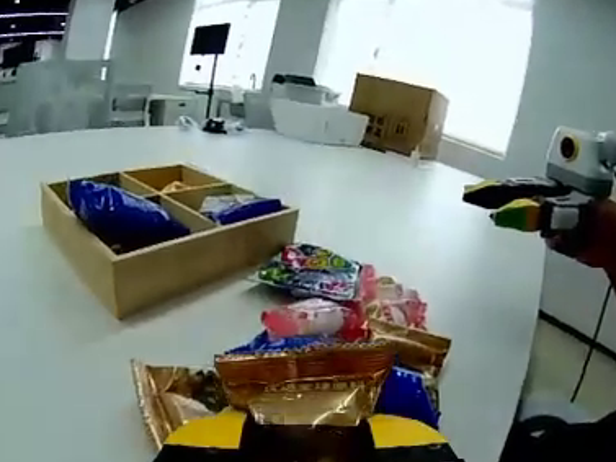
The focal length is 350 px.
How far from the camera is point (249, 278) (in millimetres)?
294

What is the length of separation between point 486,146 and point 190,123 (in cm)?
192.9

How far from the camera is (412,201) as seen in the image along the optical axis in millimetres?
708

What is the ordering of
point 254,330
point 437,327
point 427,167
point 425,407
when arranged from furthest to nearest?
point 427,167 → point 437,327 → point 254,330 → point 425,407

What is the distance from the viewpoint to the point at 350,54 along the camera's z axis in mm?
2624

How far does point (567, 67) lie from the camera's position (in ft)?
5.08

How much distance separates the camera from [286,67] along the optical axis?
298.0 cm

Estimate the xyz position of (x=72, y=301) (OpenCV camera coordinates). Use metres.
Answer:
(-0.174, 0.049, 0.206)

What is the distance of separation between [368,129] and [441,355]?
5.685 feet

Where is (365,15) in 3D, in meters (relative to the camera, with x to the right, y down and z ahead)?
(0.486, -1.827, 2.456)

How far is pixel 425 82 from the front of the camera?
7.484ft

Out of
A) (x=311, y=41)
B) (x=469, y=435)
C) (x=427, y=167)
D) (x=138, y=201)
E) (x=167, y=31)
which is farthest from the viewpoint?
(x=167, y=31)

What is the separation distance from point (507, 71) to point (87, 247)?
2.51 metres

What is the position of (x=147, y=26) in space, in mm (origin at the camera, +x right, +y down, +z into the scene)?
(-2556, -3376, 4414)

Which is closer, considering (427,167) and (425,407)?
(425,407)

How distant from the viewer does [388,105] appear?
67.82 inches

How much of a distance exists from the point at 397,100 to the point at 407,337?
1.70m

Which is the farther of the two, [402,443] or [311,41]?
[311,41]

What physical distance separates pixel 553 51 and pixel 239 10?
3.23 m

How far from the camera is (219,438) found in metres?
0.08

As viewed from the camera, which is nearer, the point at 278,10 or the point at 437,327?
the point at 437,327

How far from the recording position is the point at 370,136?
1812 millimetres

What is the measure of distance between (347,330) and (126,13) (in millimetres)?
7120
